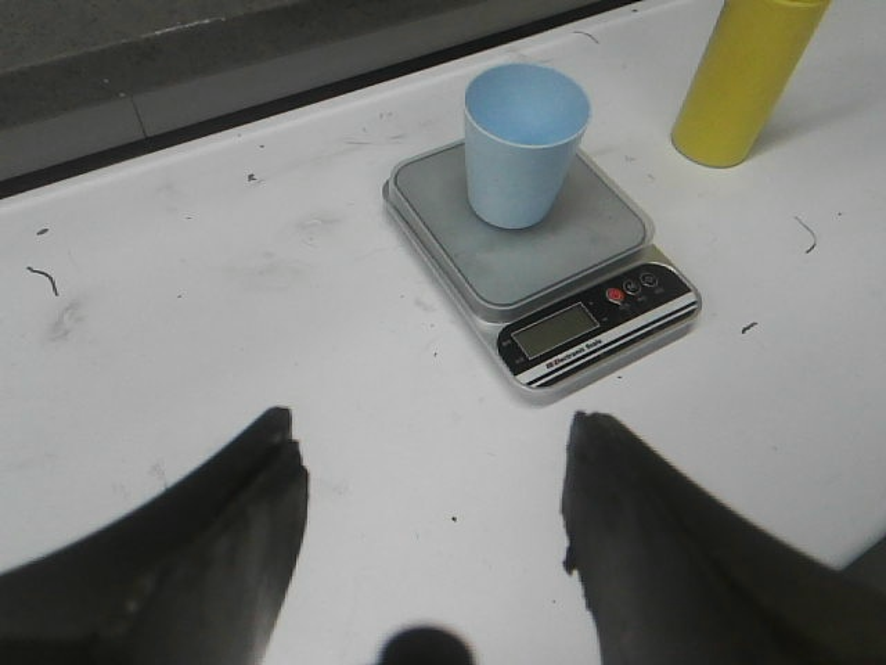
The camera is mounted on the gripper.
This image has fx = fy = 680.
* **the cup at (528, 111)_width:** 6.6 centimetres.
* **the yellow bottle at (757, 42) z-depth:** 46.2 centimetres.
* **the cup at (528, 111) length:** 9.9 centimetres.
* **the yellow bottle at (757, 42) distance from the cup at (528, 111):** 16.9 centimetres.
